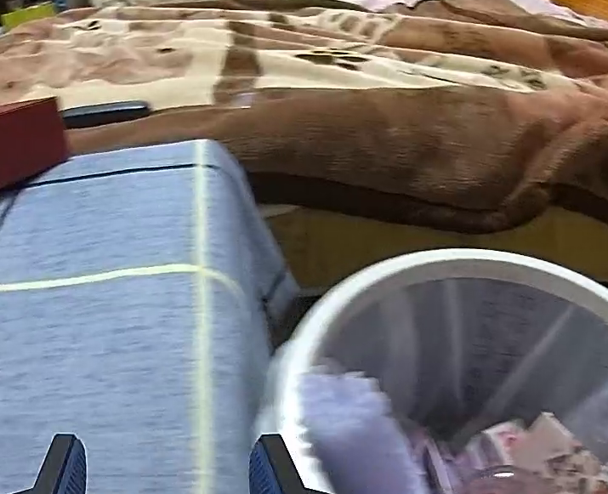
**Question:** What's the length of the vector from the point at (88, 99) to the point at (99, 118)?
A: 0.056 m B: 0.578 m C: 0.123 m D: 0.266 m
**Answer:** C

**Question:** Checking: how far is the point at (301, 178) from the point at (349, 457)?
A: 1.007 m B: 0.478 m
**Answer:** B

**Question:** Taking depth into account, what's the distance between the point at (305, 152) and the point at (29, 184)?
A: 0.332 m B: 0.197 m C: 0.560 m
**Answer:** A

